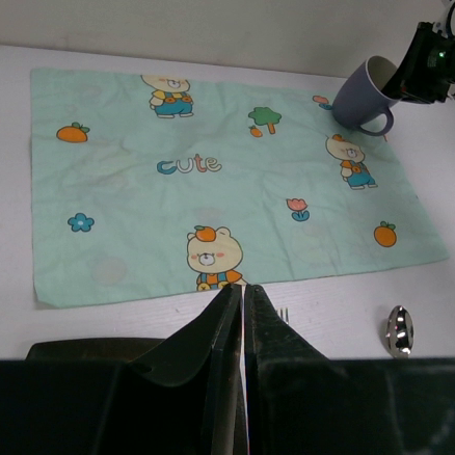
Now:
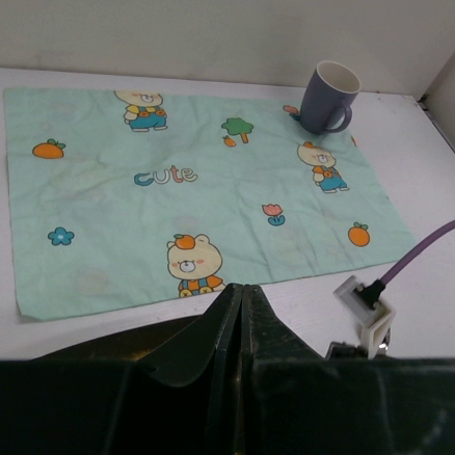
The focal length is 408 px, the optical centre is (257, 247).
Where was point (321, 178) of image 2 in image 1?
[349, 173]
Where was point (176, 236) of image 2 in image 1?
[196, 227]
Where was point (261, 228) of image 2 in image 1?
[284, 223]
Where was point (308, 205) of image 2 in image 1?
[333, 201]
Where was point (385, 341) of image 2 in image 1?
[408, 345]
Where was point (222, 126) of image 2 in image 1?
[249, 115]
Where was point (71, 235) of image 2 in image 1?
[91, 221]
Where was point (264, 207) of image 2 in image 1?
[288, 201]
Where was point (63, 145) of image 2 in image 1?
[88, 129]
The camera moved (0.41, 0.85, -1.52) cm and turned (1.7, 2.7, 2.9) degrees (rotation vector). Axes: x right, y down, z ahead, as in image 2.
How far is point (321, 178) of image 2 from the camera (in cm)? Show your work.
Same point in image 1: (349, 173)
Lens distortion: small
Corrected for the turn = (349, 173) rotated by (-1.7, -2.7, -2.9) degrees = (325, 182)
Disparity in x = 325 - 321 = 4 px, too small to triangulate
Depth by eye ≈ 65.7 cm
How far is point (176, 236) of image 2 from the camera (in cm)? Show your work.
Same point in image 1: (196, 227)
Lens distortion: small
Corrected for the turn = (196, 227) rotated by (-1.7, -2.7, -2.9) degrees = (176, 243)
Disparity in y = 243 - 236 = 7 px, too small to triangulate
Depth by eye ≈ 51.0 cm
